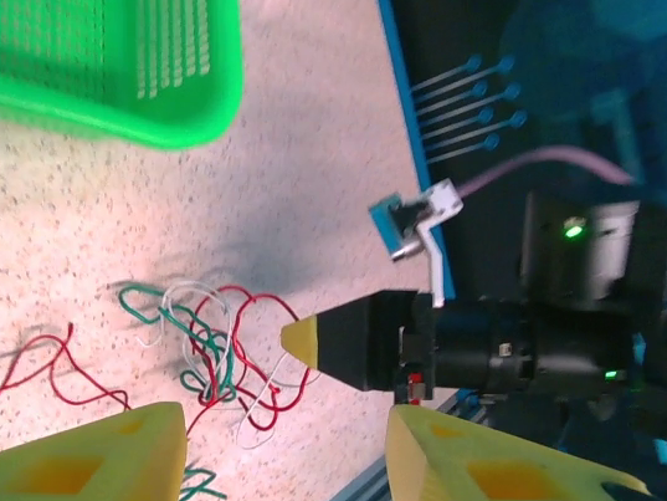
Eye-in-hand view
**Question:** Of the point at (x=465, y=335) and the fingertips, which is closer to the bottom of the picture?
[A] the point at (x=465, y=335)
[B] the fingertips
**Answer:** B

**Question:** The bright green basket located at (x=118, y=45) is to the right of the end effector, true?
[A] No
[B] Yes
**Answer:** A

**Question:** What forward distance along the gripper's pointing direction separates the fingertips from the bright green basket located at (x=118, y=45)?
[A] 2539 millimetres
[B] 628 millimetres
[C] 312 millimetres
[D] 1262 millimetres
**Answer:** C

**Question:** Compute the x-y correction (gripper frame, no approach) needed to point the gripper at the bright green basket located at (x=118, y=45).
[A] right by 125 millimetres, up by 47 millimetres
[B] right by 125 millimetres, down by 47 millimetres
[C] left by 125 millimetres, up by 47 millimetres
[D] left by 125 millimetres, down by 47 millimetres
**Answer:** C

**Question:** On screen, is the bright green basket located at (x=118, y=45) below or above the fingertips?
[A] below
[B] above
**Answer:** B

